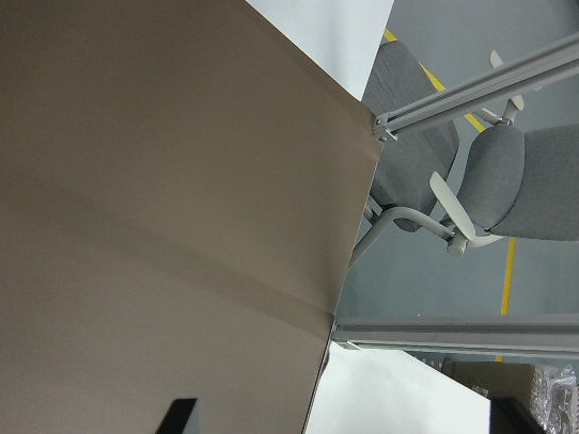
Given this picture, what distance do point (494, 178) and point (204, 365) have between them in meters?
0.934

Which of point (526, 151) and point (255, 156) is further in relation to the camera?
point (526, 151)

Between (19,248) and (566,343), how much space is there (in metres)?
0.438

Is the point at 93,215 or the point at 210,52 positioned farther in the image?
the point at 210,52

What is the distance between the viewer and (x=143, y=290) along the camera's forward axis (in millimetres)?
444

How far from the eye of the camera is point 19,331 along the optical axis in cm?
38.2

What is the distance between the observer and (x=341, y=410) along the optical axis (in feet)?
1.903

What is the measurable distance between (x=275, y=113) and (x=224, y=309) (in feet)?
0.740

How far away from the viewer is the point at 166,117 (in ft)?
1.571

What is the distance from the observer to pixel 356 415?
23.43 inches

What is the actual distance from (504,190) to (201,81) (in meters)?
0.895

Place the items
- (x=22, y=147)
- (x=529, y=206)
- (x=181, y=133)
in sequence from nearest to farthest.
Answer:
(x=22, y=147), (x=181, y=133), (x=529, y=206)

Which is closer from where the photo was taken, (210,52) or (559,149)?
(210,52)

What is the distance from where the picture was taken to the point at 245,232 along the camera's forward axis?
0.518m

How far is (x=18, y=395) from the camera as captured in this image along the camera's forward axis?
0.374 meters

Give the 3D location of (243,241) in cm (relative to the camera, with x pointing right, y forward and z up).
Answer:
(-4.8, 51.5, -2.6)

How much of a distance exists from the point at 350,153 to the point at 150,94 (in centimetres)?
26.4

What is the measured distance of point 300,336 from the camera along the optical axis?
54.4cm

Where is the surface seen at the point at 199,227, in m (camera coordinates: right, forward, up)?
(-0.088, 0.487, -0.011)

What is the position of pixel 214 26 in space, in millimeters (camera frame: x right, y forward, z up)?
(-78, 523, 200)

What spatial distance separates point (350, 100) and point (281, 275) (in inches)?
9.89

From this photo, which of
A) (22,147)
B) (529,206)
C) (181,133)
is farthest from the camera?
(529,206)

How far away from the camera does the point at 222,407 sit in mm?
473
